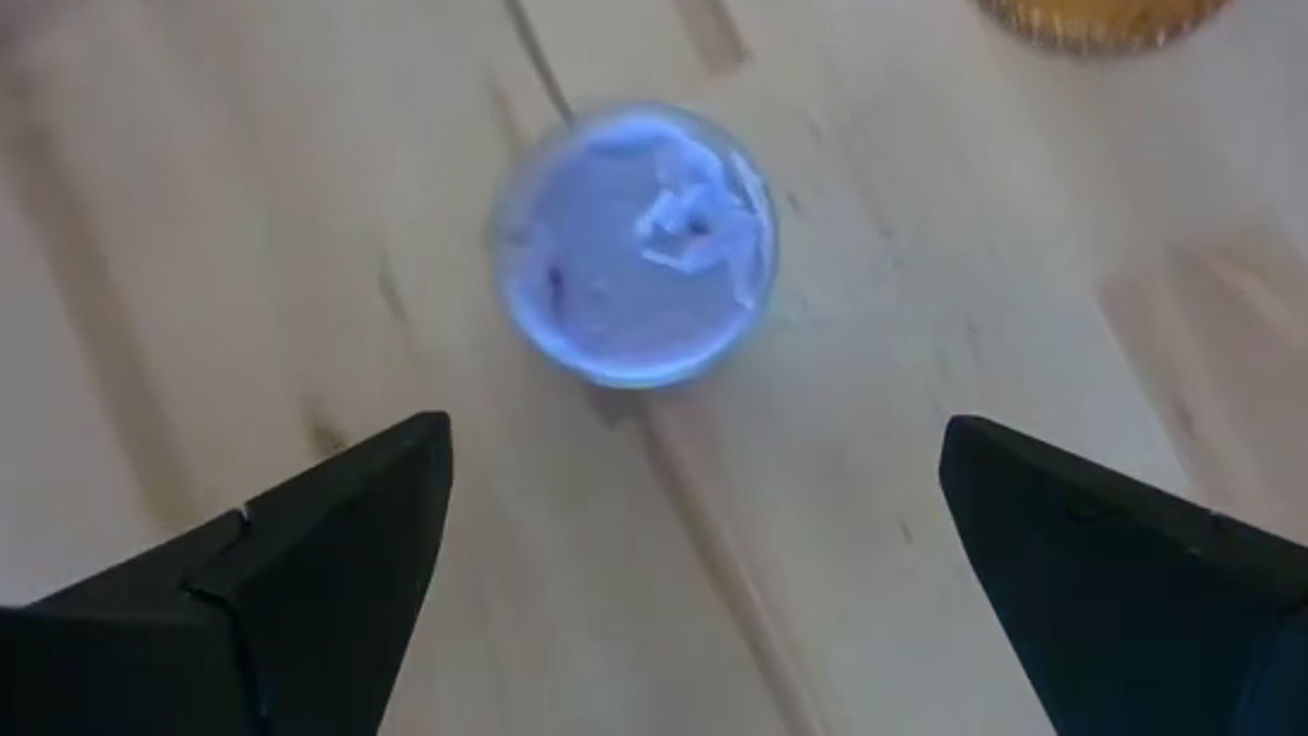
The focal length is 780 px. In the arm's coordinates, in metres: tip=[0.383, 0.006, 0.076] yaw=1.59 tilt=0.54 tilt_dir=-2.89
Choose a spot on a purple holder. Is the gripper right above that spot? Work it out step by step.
Purple holder: at (636, 245)
Going straight down, the gripper lands at: (720, 447)
Error right in the picture ≈ -0.014 m
Error up in the picture ≈ 0.038 m
Picture right, in the arm's axes = (cos(yaw), sin(yaw)) = (cos(1.59), sin(1.59)) = (-0.019, 1.000)
Picture up, in the arm's axes = (-sin(yaw), cos(yaw)) = (-1.000, -0.019)
Move = error right · picture right + error up · picture up = -0.014 · (-0.019, 1.000) + 0.038 · (-1.000, -0.019) = (-0.038, -0.015) m
Goal = tip + move = (0.383, 0.006) + (-0.038, -0.015) = (0.345, -0.009) m
Distance to move = √((-0.038)² + (-0.015)²) = 0.041 m
Lined up (within 0.02 m)? 0.041 ≥ 0.02, so no
